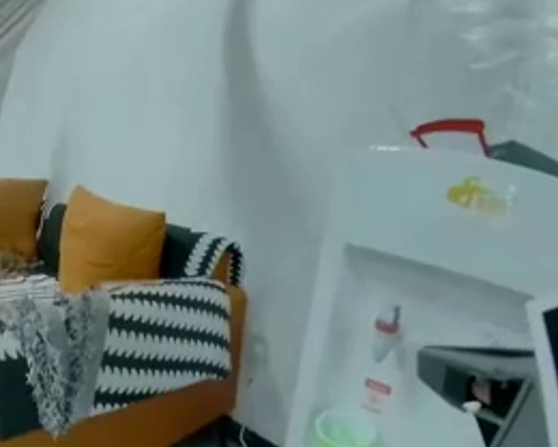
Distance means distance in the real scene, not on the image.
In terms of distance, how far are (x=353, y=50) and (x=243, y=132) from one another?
32.5 centimetres

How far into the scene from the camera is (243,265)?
0.86m

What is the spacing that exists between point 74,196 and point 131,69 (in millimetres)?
509

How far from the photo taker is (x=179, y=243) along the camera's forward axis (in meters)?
0.91

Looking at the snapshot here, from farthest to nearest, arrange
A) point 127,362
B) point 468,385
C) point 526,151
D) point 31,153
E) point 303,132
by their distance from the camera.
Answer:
1. point 31,153
2. point 303,132
3. point 127,362
4. point 526,151
5. point 468,385

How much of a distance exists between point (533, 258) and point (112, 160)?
1362 millimetres

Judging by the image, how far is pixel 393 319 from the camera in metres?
0.29

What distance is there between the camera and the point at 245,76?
877 millimetres

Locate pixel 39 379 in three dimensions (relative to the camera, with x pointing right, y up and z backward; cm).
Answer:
(-37.3, -20.7, -39.5)

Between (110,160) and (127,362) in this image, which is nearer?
(127,362)

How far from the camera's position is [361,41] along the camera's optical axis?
2.291 feet

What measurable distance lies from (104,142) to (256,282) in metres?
0.94

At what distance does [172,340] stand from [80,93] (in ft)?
4.64

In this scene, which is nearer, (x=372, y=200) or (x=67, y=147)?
(x=372, y=200)

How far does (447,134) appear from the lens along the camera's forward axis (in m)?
0.36

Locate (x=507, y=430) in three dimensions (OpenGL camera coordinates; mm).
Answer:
(109, -89, -108)

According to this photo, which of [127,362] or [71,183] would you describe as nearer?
[127,362]

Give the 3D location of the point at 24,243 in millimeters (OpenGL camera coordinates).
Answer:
(-1306, -17, -1492)

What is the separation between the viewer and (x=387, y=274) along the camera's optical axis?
0.33 m

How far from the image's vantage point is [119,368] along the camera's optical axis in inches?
19.79

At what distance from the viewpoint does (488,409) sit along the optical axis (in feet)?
0.45

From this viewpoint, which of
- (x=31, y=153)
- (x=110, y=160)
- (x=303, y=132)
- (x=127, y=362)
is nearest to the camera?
(x=127, y=362)

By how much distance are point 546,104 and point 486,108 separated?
0.07 metres
